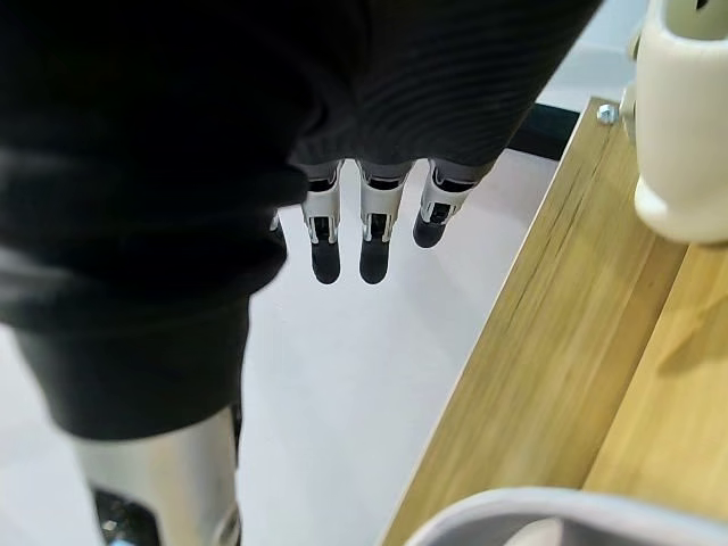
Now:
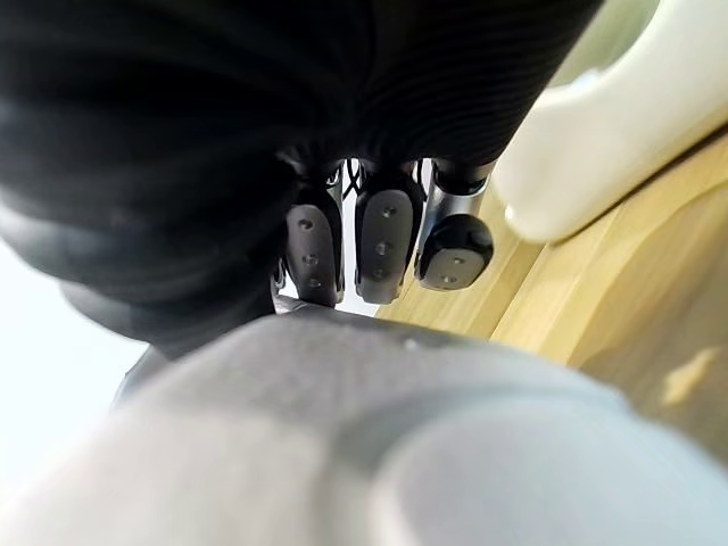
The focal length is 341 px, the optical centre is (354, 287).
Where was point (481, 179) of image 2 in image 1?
on the gripper
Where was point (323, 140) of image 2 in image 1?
on the gripper
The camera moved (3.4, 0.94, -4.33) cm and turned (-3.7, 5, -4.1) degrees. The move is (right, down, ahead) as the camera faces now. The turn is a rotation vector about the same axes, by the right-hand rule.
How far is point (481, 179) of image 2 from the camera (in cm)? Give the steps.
In image 1: it moves with the camera, so can't triangulate
Depth by eye ≈ 9.6 cm
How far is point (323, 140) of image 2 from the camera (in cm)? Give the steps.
In image 1: it moves with the camera, so can't triangulate
Depth by eye ≈ 7.0 cm
